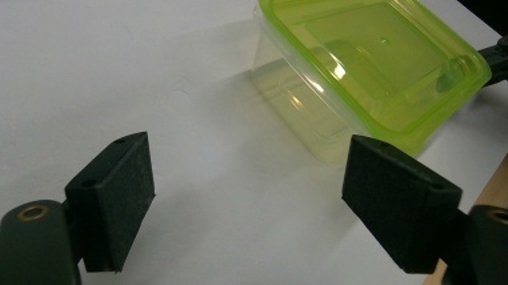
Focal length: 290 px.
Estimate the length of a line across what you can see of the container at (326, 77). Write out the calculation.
Physical size: about 14.4 cm
Edge pixels: (255, 82), (484, 82)
Size in the image = 484 - 255 = 229 px
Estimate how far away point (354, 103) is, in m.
0.132
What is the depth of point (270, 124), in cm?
17.7
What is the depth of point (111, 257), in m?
0.076
